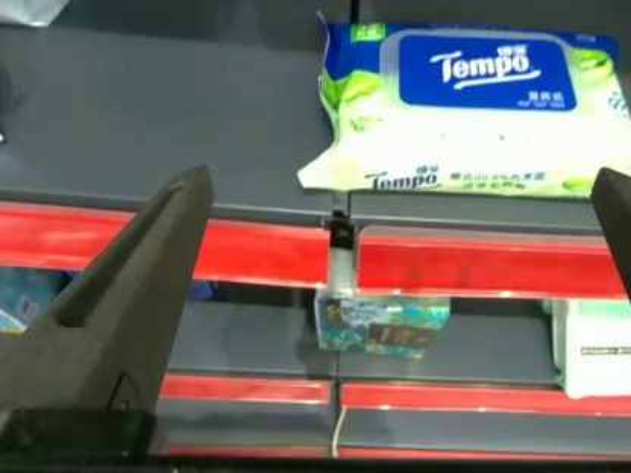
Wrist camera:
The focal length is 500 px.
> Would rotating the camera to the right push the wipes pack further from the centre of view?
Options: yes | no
no
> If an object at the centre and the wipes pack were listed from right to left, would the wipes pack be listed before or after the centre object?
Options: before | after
before
